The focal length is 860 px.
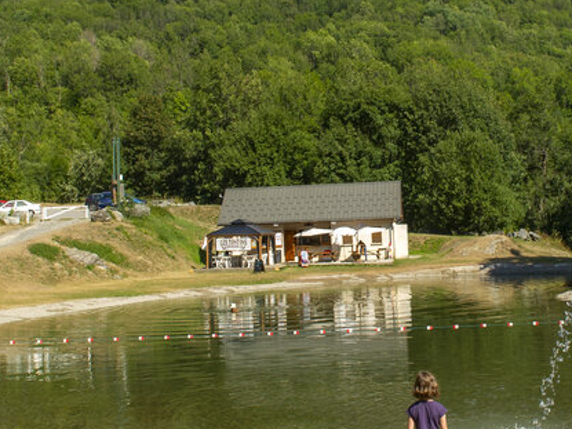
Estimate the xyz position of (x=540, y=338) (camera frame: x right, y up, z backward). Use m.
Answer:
(7.74, -3.75, -25.71)

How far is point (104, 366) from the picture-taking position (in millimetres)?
24379

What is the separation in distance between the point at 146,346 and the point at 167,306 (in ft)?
44.9

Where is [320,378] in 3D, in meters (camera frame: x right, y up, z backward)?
(0.88, -3.93, -21.12)

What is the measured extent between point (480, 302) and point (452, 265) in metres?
22.1

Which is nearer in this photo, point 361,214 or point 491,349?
point 491,349

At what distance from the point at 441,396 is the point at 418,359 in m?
5.01

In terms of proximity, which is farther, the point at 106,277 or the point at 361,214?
the point at 361,214

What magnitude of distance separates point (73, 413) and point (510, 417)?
348 inches

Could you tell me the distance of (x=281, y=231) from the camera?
228 feet

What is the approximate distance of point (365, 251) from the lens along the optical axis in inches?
2612

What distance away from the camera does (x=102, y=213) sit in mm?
69581

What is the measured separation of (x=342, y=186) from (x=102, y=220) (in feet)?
63.0

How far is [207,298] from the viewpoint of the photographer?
1778 inches

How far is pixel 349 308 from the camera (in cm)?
3793

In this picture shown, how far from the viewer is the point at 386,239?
220 feet

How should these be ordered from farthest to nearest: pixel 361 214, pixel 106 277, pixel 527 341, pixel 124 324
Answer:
pixel 361 214
pixel 106 277
pixel 124 324
pixel 527 341

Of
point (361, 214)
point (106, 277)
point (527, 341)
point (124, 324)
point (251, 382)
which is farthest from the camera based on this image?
point (361, 214)

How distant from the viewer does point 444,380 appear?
794 inches

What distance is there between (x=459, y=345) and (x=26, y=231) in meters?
45.3

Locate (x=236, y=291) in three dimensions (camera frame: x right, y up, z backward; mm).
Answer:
(-2583, -4133, -47696)

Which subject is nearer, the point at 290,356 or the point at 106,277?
the point at 290,356

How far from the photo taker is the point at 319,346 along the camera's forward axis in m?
26.4
